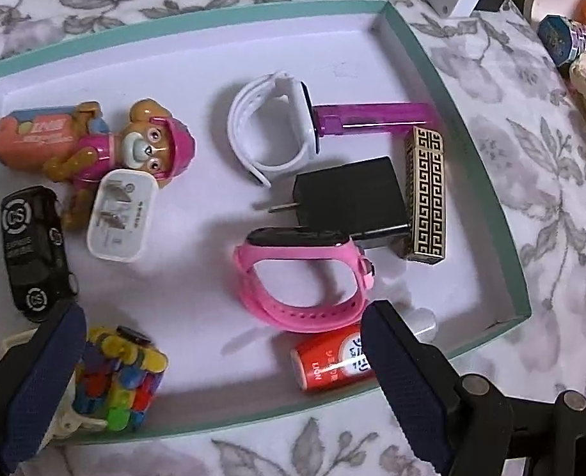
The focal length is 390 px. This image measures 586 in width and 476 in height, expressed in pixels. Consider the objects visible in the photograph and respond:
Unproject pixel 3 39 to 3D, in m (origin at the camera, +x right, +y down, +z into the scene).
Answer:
(-0.221, -0.154, 0.215)

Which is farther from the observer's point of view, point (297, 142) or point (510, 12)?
point (510, 12)

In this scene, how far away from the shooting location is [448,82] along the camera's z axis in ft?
0.86

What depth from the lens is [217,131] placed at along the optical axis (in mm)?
219

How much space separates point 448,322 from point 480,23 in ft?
0.89

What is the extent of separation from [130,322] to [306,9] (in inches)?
8.83

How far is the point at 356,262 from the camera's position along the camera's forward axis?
170mm

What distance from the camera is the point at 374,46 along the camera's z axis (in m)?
0.26

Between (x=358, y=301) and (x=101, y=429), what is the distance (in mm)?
130

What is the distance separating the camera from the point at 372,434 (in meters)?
0.18

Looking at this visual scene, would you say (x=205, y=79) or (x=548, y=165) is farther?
(x=548, y=165)

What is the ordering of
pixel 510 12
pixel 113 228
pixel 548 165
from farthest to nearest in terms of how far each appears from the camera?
pixel 510 12 → pixel 548 165 → pixel 113 228

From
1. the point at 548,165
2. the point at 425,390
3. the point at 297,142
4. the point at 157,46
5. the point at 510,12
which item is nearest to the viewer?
the point at 425,390

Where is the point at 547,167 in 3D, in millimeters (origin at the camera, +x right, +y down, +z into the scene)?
(201, -48, 256)

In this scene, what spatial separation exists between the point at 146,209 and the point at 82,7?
21.4 centimetres

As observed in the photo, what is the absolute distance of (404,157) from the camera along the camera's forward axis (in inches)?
9.17

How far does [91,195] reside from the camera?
0.18 m

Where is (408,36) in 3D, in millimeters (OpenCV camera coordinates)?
(85, -134, 236)

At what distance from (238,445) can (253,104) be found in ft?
0.60

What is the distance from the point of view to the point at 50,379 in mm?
78

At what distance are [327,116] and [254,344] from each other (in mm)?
132

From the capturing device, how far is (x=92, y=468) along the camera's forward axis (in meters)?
0.16

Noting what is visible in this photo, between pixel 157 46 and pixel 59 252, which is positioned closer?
pixel 59 252
